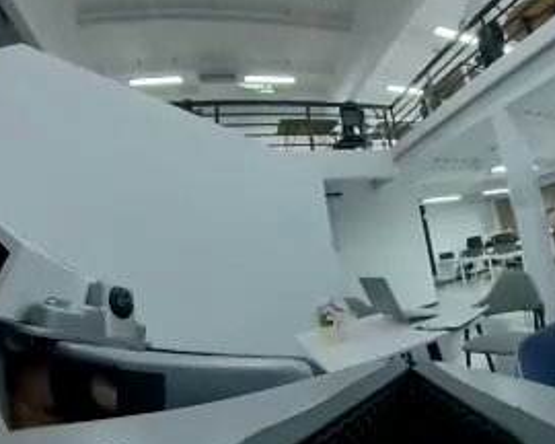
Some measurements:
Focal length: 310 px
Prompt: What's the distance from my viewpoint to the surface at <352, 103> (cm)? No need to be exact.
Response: I'd say 518 centimetres.

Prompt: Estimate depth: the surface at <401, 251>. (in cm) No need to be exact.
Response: I'd say 576 centimetres.

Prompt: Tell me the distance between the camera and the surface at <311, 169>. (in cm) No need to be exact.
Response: Its depth is about 323 centimetres.

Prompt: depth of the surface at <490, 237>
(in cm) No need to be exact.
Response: I'd say 647 centimetres.

